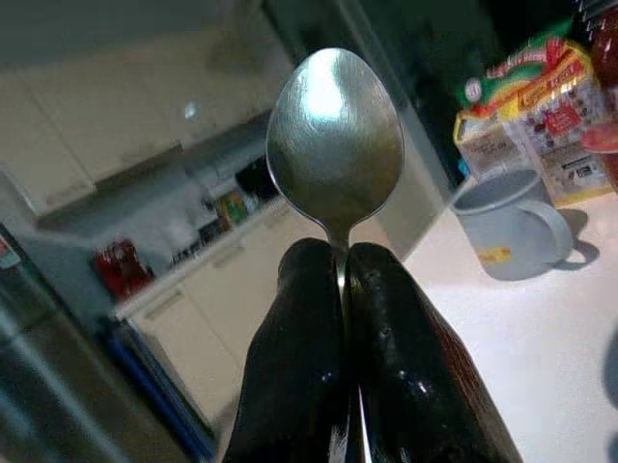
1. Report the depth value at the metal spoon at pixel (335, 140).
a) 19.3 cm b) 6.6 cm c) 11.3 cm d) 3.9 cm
c) 11.3 cm
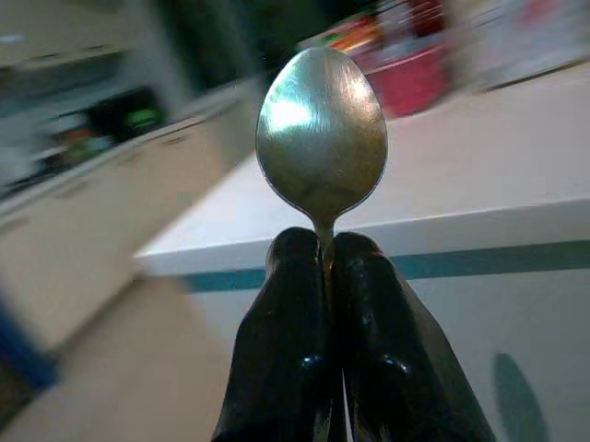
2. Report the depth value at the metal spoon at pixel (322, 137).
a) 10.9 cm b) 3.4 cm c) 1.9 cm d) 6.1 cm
a) 10.9 cm
